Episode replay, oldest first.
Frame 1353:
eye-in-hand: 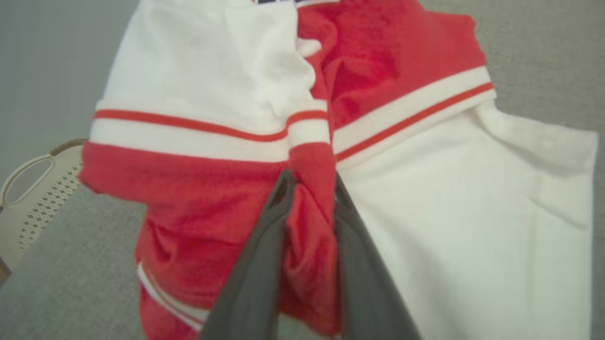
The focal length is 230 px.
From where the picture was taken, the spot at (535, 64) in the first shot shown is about thirteen centimetres away.
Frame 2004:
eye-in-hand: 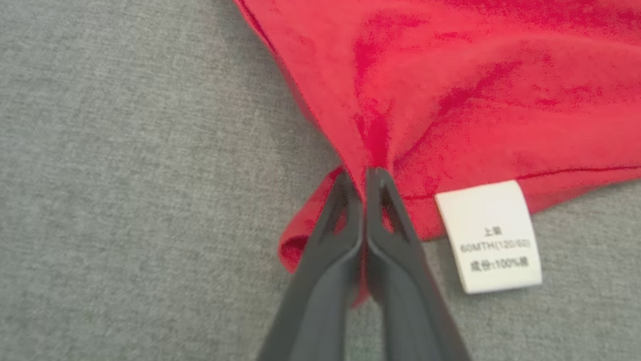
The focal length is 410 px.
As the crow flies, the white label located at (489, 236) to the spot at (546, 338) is three centimetres.
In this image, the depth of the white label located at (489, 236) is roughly eleven centimetres.
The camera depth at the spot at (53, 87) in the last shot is thirteen centimetres.
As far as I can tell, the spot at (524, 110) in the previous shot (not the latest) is eleven centimetres from the camera.
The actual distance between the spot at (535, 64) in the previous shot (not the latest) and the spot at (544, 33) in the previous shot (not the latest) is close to four centimetres.
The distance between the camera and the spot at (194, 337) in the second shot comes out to ten centimetres.
